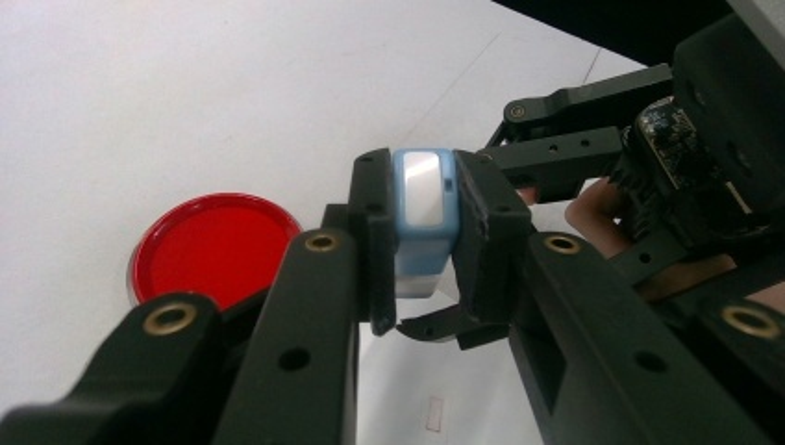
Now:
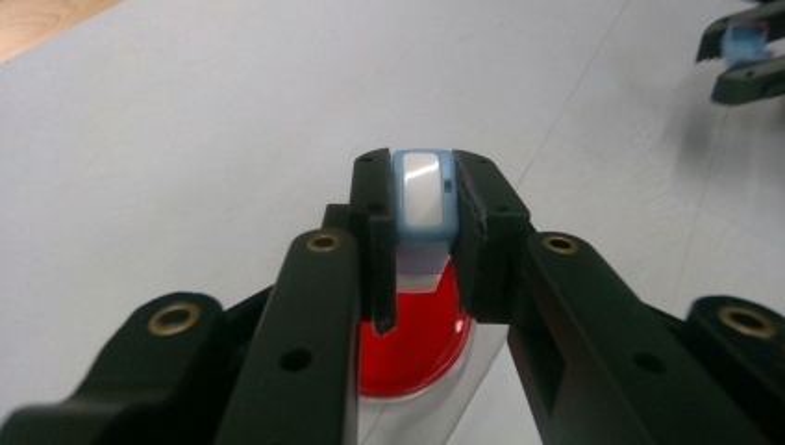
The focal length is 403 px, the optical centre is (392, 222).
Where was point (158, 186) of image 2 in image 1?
[21, 159]
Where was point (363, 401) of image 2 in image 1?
hidden
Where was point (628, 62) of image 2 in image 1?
[489, 82]
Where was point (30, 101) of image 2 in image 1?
out of view
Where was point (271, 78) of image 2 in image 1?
[157, 74]
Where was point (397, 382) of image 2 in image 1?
hidden
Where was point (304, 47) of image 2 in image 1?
[195, 50]
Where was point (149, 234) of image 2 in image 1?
[2, 200]
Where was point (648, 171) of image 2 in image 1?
hidden
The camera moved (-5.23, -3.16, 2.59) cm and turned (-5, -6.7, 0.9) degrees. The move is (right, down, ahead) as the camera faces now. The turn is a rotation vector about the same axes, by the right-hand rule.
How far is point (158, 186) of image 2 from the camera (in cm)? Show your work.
Same point in image 1: (21, 159)
Lens distortion: small
With the camera's turn undone = (21, 159) rotated by (5, 6.7, -0.9) degrees = (94, 135)
Shift in x = 94 - 158 = -64 px
Pixels from centre = 94 - 392 = -298 px
Depth = (focal length * move right - pixels from centre * move ahead) / shift = (403 * (-5.23) - (-298) * 2.59) / (-64) = (-2107.69 - (-771.82)) / (-64) = -1335.87 / (-64) = 20.9 cm
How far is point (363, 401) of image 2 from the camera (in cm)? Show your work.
Same point in image 1: hidden, so can't triangulate
Depth ≈ 16.1 cm
